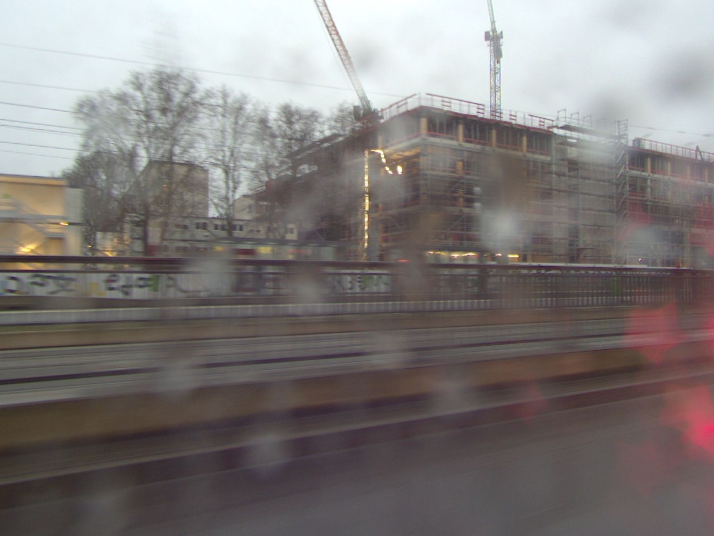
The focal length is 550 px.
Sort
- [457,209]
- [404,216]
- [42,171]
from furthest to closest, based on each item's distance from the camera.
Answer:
1. [404,216]
2. [457,209]
3. [42,171]

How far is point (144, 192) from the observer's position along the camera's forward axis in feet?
189

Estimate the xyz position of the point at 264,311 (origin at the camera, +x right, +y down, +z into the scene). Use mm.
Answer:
(-1895, 854, 11042)

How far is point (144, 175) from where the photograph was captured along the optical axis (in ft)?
188

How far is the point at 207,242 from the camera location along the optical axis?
68.9 metres

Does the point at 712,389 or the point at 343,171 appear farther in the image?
the point at 343,171

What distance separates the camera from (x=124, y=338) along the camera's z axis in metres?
9.52

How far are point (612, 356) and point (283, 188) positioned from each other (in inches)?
1640

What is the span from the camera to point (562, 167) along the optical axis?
75188 mm

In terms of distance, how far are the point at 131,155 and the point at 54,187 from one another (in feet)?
29.0

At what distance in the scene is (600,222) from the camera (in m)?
79.8

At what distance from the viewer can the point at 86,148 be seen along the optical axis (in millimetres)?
52308

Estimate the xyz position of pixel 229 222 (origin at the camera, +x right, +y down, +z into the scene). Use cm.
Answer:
(-1474, -502, 6206)

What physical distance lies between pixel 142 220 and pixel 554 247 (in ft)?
170

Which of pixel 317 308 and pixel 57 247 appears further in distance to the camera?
pixel 57 247

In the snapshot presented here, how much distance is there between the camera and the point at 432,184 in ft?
230

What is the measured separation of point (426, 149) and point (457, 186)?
23.9ft

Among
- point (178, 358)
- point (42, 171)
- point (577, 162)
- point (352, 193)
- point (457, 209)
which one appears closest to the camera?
point (178, 358)

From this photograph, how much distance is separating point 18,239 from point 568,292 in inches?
1579

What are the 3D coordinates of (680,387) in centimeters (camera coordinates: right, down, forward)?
(322, 115, 576)

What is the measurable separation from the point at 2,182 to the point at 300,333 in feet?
126

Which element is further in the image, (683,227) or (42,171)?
(42,171)

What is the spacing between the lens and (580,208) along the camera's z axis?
7728cm
